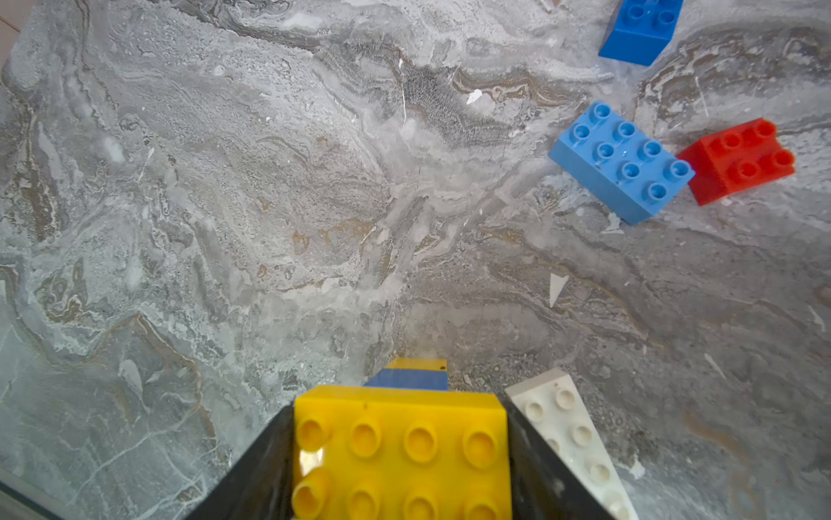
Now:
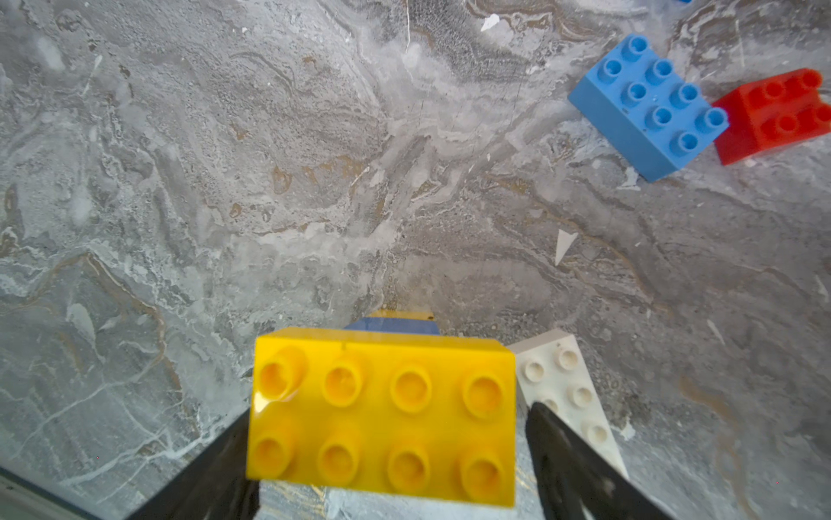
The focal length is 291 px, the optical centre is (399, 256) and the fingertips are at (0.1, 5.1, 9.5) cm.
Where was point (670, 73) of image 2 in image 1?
[634, 132]
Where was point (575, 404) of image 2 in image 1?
[577, 443]
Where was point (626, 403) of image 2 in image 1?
[632, 440]
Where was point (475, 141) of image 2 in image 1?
[468, 198]
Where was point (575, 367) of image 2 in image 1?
[574, 406]
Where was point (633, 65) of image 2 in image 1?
[600, 128]
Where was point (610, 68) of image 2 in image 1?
[580, 132]
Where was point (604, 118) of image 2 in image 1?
[581, 173]
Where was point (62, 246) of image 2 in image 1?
[118, 309]
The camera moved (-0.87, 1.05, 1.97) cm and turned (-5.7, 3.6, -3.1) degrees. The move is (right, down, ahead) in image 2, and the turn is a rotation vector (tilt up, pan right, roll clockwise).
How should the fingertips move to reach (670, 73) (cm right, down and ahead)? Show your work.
Match in image 1: (634, 132)
Lens distortion: small
With the camera's turn undone = (634, 132) rotated by (5.7, -3.6, 3.1) degrees = (622, 116)
Parallax in x = 622 - 670 = -48 px
Pixels from centre = 622 - 399 = 223 px
Depth = (focal length × move right - pixels from centre × move ahead) / parallax = (291 × (-0.87) - 223 × 1.97) / (-48) = (-253.17 - 439.31) / (-48) = -692.48 / (-48) = 14.4 cm
Right of the camera ≈ 13.5 cm
Down from the camera ≈ -8.5 cm
From the fingertips = (right, down, depth) - fingertips = (13.5, -8.5, 14.4) - (0.1, 5.1, 9.5) = (13.4, -13.6, 4.9) cm
If I closed now, would that point be between the fingertips? no
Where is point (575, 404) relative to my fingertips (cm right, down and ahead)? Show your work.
Match in image 1: (577, 443)
Lens distortion: small
With the camera's turn undone = (577, 443) rotated by (5.7, -3.6, 3.1) degrees = (535, 407)
Parallax in x = 535 - 575 = -40 px
Pixels from centre = 535 - 399 = 136 px
Depth = (focal length × move right - pixels from centre × move ahead) / parallax = (291 × (-0.87) - 136 × 1.97) / (-40) = (-253.17 - 267.92) / (-40) = -521.09 / (-40) = 13.0 cm
Right of the camera ≈ 7.9 cm
Down from the camera ≈ 6.2 cm
From the fingertips = (right, down, depth) - fingertips = (7.9, 6.2, 13.0) - (0.1, 5.1, 9.5) = (7.8, 1.1, 3.5) cm
If I closed now, would that point be between the fingertips? no
